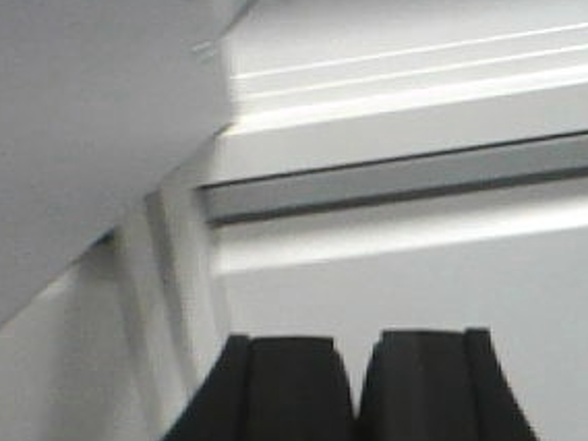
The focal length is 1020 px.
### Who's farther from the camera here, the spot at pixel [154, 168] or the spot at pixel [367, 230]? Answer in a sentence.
My answer is the spot at pixel [367, 230].

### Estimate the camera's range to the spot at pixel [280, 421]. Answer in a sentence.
Its depth is about 9.8cm.

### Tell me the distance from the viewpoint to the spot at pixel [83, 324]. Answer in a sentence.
Its depth is about 51.2cm.

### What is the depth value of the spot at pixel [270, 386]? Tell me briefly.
10.4cm.

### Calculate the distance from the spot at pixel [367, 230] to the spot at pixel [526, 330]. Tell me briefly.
Roughly 9.2cm in a straight line.

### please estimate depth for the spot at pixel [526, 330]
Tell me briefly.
Somewhere near 49.9cm.

